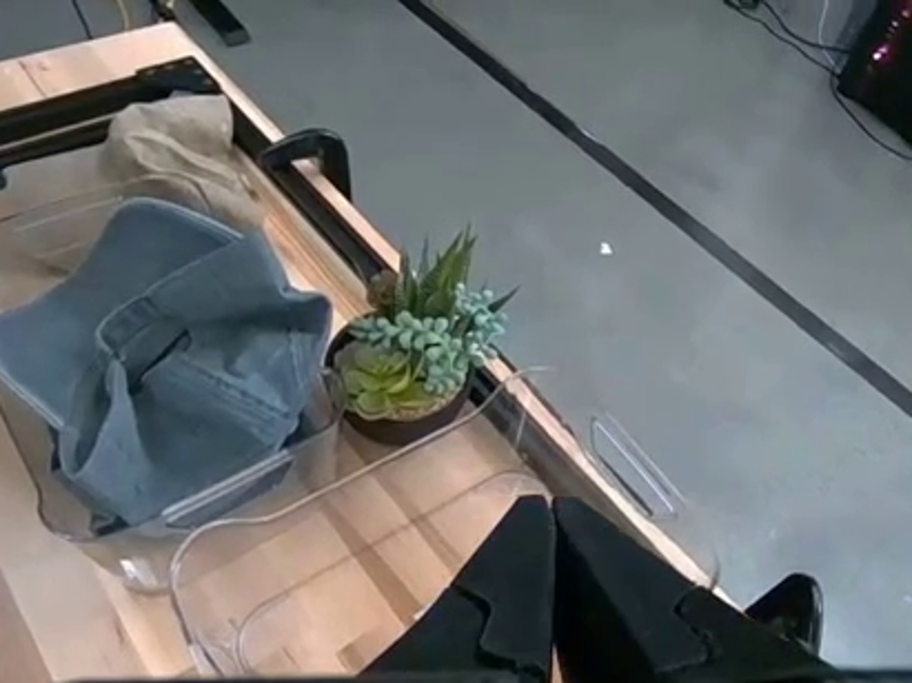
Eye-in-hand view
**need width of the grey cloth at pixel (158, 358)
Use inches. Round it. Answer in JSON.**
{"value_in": 6}

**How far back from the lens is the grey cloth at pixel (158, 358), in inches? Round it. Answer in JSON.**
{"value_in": 18}

